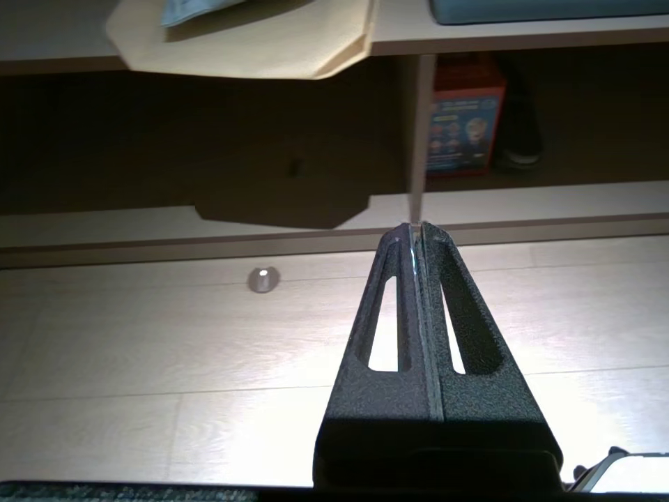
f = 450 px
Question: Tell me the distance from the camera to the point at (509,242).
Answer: about 841 millimeters

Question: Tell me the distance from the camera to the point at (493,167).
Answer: about 837 millimeters

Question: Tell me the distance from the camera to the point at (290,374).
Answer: about 760 millimeters

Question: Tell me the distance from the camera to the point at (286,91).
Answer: about 1025 millimeters

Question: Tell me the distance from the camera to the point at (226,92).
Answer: about 1044 millimeters

